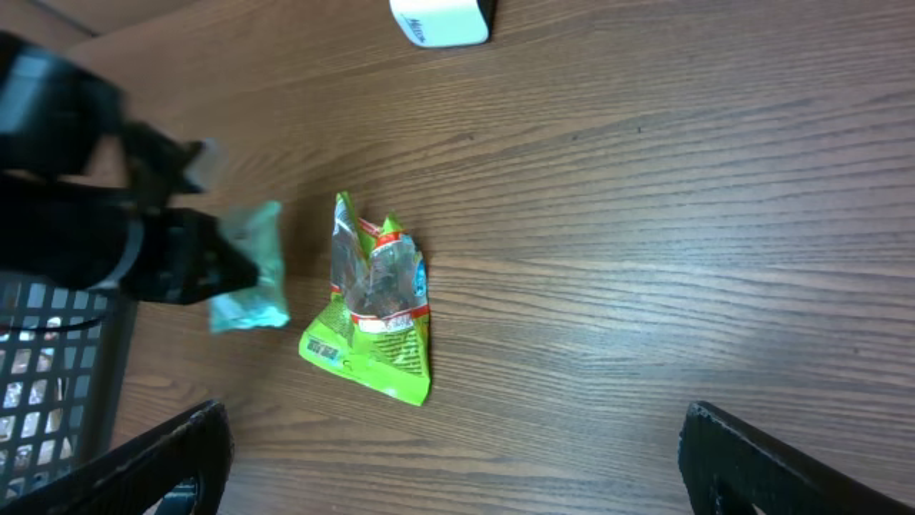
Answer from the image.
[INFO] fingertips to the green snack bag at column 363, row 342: 0.328 meters
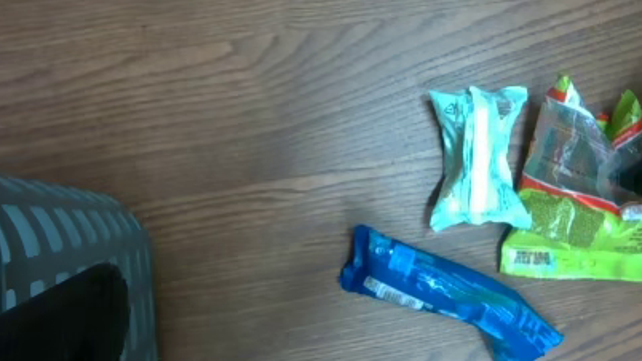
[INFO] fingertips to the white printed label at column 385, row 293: 0.326 meters
